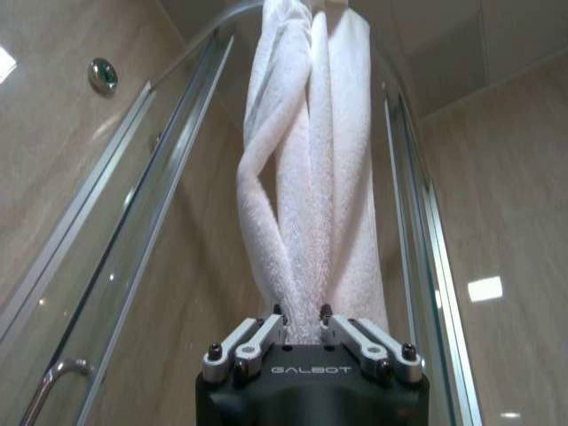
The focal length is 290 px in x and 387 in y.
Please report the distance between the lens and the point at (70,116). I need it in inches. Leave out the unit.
35.3
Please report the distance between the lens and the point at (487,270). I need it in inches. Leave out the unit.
37.5
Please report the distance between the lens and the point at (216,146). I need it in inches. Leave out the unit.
57.4
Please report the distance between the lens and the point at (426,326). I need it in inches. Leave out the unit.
21.1
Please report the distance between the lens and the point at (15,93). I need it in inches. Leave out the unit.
31.2
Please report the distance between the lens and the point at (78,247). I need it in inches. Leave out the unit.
30.8
